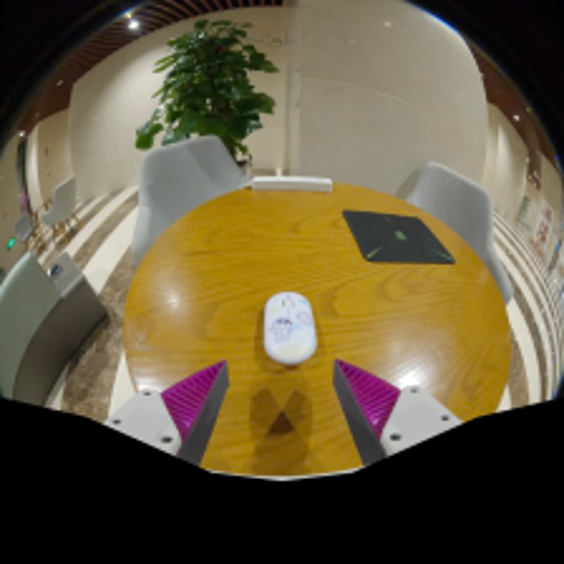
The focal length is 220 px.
**Question:** With image rows numbered from the top starting at zero, is the row number of the leafy green plant smaller than that of the white mouse? Format: JSON
**Answer:** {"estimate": "yes"}

**Question:** If the leafy green plant is ranked as more distant from the camera than the white mouse, is that ranking correct or wrong? Format: JSON
**Answer:** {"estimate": "correct"}

